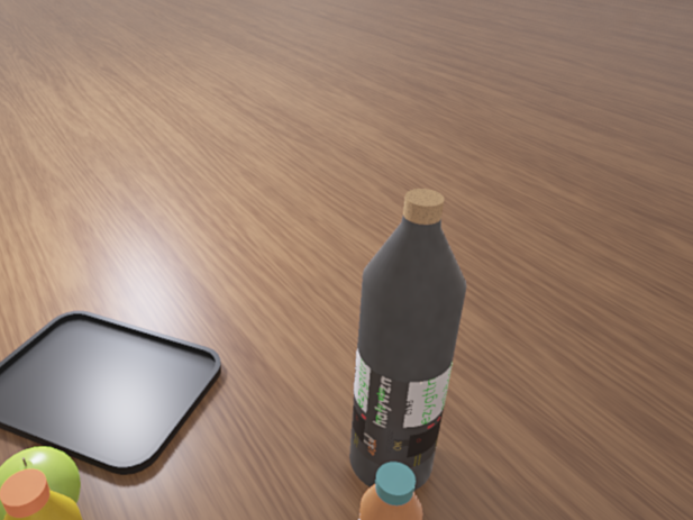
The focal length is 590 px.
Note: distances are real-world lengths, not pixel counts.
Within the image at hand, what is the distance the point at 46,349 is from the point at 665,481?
731 mm

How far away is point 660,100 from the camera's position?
5.626ft

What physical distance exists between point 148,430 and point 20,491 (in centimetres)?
24.8

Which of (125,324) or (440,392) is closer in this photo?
(440,392)

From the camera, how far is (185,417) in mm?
659

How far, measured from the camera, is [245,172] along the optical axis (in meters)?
1.219

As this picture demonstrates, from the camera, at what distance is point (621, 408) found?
71.8 cm

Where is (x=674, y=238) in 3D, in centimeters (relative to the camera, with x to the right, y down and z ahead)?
(56.4, -3.7, 106.1)

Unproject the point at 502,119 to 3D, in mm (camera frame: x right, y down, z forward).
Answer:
(397, -359, 1541)

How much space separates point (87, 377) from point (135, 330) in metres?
0.090

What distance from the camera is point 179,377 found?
0.714 meters

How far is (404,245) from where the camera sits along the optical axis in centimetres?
47.3

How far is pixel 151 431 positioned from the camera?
2.109 feet

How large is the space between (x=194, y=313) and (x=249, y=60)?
1353 mm

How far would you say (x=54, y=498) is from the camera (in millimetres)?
420

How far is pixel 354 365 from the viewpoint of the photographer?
0.753m

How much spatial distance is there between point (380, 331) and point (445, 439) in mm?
229

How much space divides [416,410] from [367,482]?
12.0cm

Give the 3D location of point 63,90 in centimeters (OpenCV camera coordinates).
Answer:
(-80.1, -48.0, 162.8)
